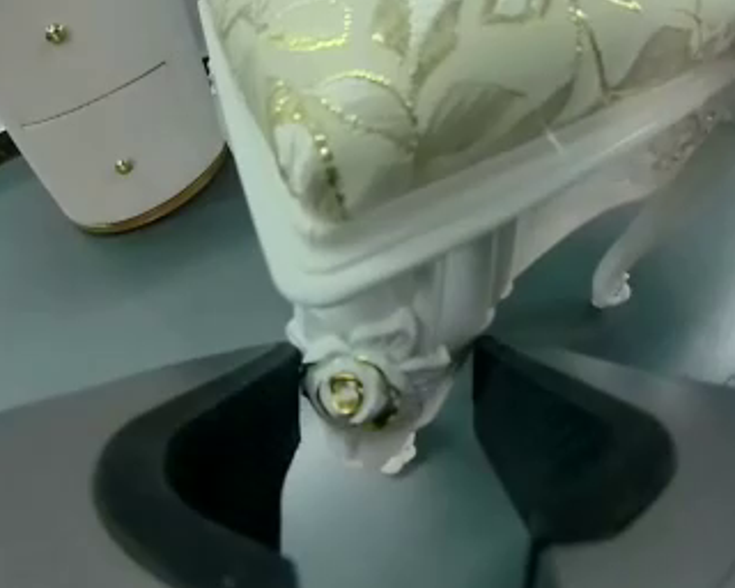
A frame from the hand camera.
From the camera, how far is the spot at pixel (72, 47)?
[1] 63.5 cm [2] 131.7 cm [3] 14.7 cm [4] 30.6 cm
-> [4] 30.6 cm
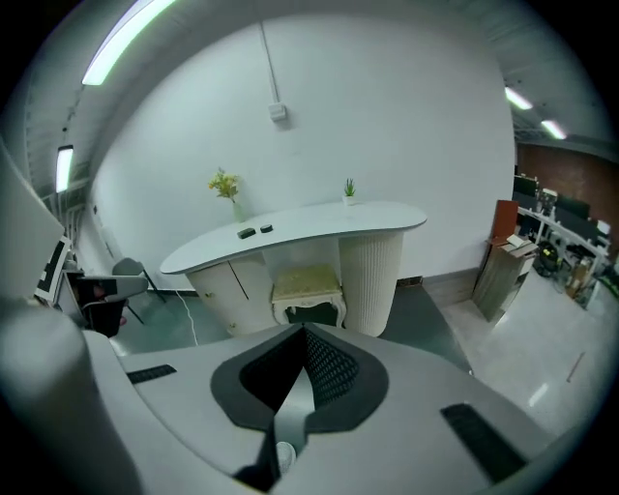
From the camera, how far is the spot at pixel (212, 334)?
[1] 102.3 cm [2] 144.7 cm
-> [1] 102.3 cm
